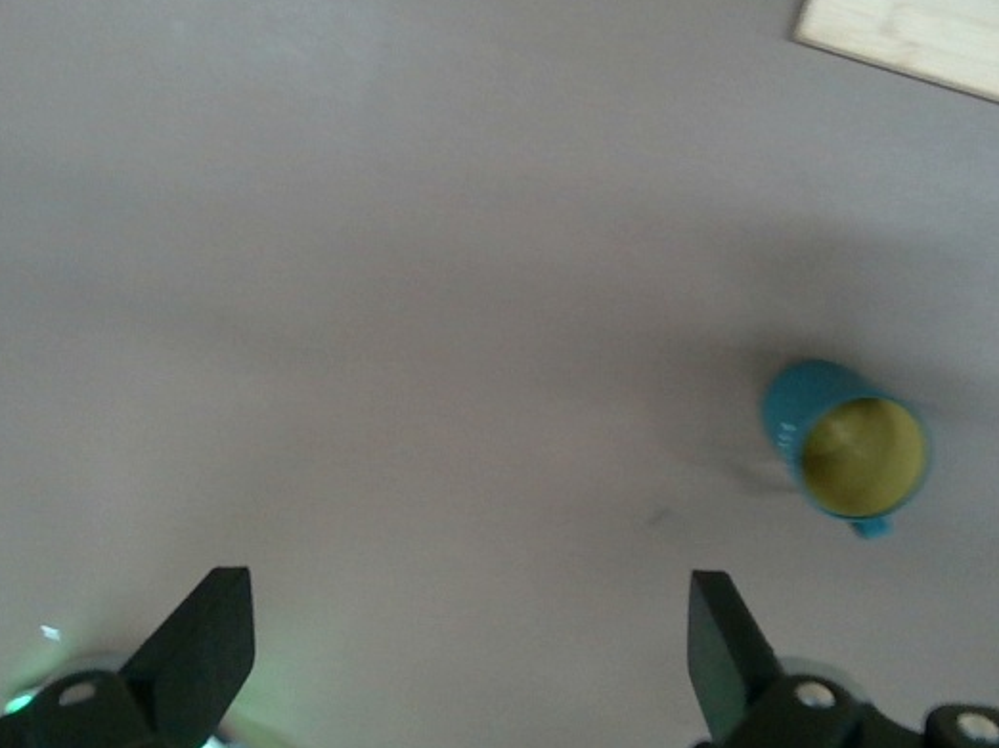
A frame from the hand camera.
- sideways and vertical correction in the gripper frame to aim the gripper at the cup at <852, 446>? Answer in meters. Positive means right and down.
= 0.242, 0.048
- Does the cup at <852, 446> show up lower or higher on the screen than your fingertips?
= higher
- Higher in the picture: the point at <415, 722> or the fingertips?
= the fingertips
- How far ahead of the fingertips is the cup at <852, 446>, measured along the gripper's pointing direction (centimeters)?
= 34.4
